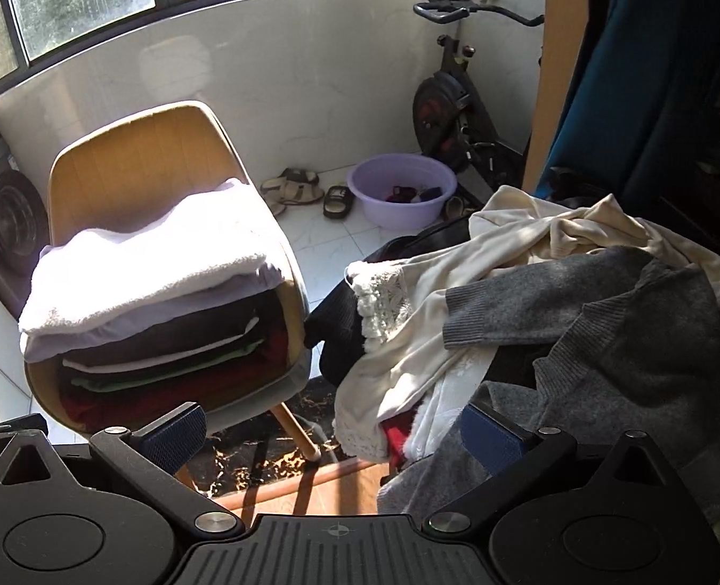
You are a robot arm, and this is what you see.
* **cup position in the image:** cup not visible
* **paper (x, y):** no paper in view
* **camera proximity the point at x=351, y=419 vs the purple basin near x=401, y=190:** the point at x=351, y=419
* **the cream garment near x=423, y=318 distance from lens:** 54.3 centimeters
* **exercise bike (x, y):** x=454, y=99
